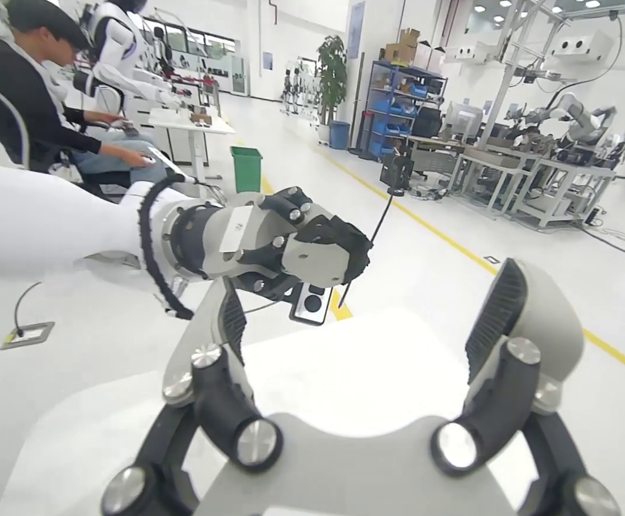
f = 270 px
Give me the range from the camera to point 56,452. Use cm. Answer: 34 cm
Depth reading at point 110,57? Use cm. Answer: 202 cm
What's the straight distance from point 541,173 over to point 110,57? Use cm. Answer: 443 cm
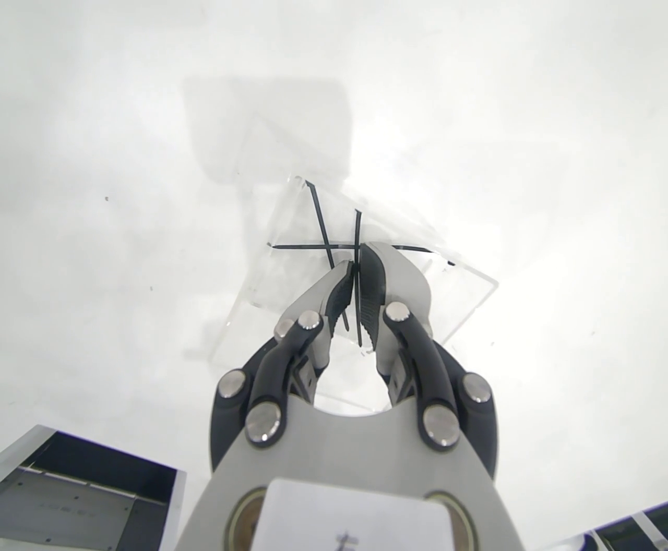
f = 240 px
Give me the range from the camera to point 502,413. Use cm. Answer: 20 cm
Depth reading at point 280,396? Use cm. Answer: 6 cm
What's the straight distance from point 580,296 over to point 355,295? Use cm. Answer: 15 cm
